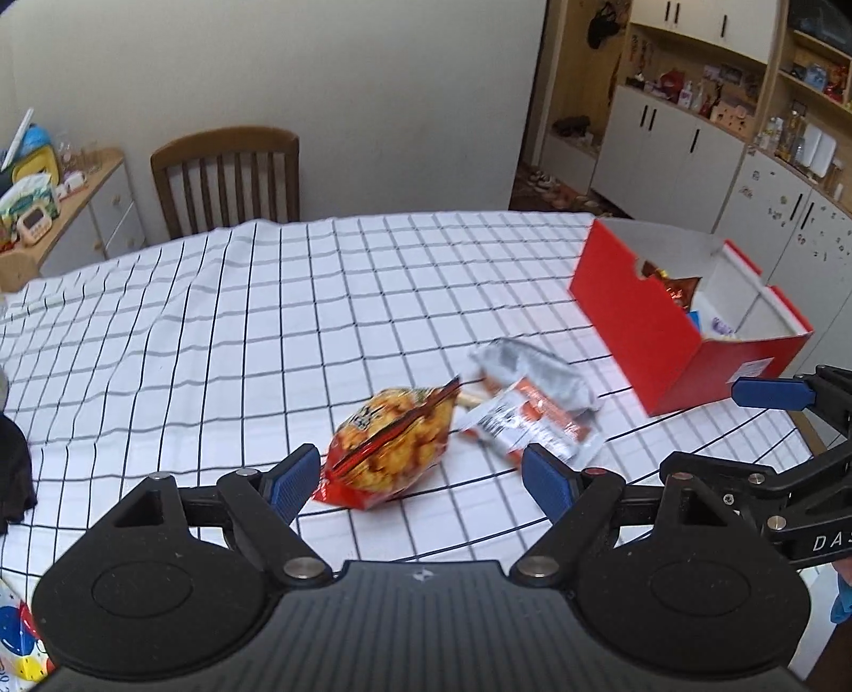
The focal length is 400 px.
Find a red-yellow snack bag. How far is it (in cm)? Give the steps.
Pixel: (398, 436)
Edges: (360, 409), (419, 476)
Apparent size = sqrt((419 - 360)^2 + (476 - 409)^2) = 89 px
Real size: about 5.7 cm
Depth = focal length * real size / apparent size = 400 * 5.7 / 89 = 25.6 cm
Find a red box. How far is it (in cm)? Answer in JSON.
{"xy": [676, 366], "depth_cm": 31.1}
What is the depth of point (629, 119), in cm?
189.6
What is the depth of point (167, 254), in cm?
47.4
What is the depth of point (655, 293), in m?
0.330
